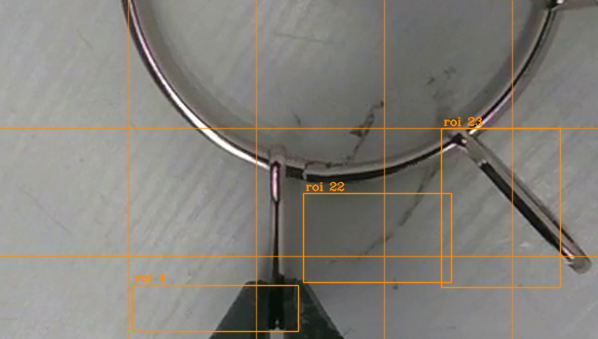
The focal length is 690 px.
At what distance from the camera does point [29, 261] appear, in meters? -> 0.157
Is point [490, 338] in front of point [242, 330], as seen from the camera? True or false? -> false
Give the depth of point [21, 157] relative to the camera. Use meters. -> 0.150
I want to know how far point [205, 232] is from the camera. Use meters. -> 0.151
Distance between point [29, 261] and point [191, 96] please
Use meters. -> 0.055
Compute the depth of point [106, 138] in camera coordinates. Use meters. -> 0.147
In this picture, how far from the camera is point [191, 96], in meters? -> 0.143
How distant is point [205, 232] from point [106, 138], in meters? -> 0.029
